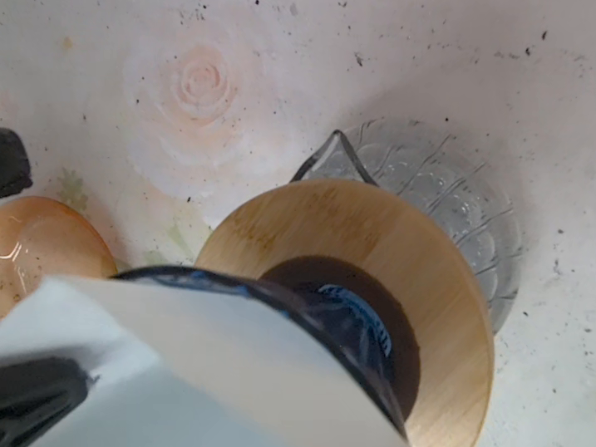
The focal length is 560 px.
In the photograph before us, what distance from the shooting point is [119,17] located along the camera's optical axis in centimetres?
31.3

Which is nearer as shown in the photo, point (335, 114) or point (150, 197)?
point (335, 114)

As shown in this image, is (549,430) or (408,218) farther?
(549,430)

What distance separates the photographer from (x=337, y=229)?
16.1cm

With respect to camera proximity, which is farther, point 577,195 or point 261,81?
point 261,81

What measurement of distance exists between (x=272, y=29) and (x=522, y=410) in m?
0.211

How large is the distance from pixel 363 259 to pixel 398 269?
0.034 feet

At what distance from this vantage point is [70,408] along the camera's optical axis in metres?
0.125

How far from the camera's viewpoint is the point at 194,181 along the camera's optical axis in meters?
0.314

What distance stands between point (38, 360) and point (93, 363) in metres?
0.010

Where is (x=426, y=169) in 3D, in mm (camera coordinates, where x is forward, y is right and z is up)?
(255, 61, 24)

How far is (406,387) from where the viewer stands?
6.32 inches

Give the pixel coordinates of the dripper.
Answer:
[338,314]

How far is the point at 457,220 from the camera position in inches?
9.96

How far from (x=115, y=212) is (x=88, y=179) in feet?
0.081

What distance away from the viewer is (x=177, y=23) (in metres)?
0.298

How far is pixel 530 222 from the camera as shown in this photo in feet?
0.783

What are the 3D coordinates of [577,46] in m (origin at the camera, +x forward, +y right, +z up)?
(0.215, 0.117, 0.069)
